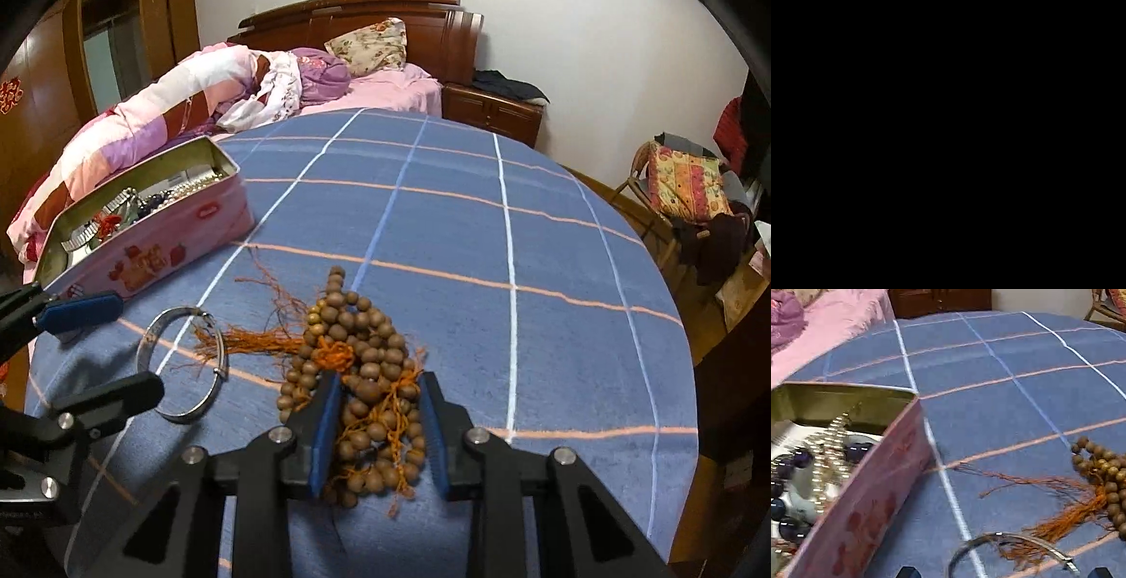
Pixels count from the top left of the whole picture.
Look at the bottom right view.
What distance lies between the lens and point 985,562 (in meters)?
0.148

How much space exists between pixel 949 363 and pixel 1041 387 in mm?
101

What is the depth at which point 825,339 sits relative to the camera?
0.951 meters

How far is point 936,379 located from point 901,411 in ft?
0.311

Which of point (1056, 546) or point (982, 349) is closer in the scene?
point (1056, 546)

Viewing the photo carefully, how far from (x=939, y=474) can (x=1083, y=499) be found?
0.308 feet

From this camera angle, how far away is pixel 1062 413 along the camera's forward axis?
0.242 meters

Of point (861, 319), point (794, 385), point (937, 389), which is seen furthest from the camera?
point (861, 319)

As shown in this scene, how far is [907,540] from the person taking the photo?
0.164 metres

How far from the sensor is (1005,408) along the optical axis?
25.2 centimetres

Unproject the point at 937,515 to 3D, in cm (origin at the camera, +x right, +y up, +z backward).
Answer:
(-0.7, -4.7, -17.6)

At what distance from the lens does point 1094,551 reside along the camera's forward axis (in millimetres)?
143

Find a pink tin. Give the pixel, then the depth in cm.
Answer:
(880,508), 16.0 cm

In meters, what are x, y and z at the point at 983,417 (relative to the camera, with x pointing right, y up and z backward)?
(0.028, 0.013, -0.245)

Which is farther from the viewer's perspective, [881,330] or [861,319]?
[861,319]

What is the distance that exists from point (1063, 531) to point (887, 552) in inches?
3.89

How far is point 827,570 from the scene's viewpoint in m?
0.118

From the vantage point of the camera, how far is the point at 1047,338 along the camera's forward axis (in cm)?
35.8
